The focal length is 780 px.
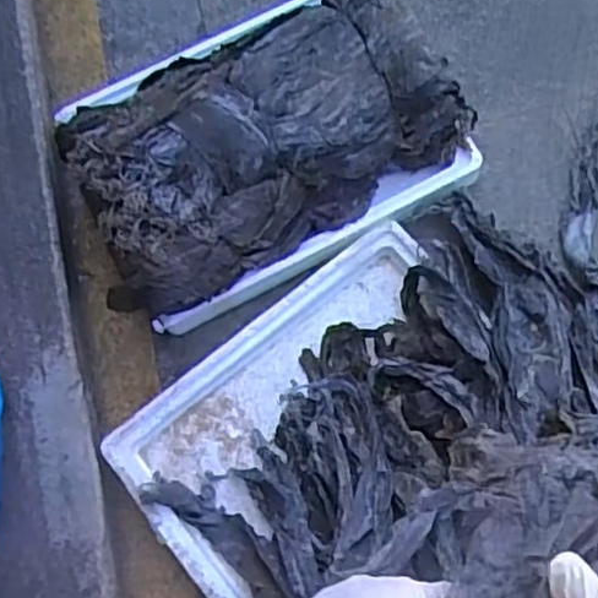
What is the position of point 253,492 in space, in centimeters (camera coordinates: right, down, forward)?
(-6.9, 29.2, 117.7)

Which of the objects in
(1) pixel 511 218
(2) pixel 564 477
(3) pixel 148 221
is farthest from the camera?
(1) pixel 511 218

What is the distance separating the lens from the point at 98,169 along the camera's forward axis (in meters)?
1.194

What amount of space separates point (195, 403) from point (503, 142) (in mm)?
692

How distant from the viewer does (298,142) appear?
1202 millimetres

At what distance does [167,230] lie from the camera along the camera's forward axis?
3.835 ft

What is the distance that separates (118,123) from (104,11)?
1.229 ft

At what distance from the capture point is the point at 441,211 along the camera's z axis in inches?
50.70

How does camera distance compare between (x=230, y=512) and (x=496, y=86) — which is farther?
(x=496, y=86)

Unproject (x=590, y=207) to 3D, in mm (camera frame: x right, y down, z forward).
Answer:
(493, -155, 1318)

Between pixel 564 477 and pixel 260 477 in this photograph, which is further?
pixel 260 477

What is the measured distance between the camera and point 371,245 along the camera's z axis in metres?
1.290

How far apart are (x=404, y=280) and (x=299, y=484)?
364 mm

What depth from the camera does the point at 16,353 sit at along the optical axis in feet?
3.822

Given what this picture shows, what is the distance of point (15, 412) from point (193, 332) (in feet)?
0.949

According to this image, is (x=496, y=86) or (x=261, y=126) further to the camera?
(x=496, y=86)

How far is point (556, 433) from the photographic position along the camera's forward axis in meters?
1.100

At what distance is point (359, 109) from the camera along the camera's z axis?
4.020ft

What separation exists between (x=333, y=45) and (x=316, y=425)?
0.593 meters

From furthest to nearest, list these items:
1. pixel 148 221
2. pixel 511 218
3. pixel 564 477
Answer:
1. pixel 511 218
2. pixel 148 221
3. pixel 564 477

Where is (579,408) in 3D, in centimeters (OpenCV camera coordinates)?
(40.7, 15.9, 112.0)

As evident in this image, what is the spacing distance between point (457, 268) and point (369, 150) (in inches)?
9.25

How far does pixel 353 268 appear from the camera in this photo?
1286 mm
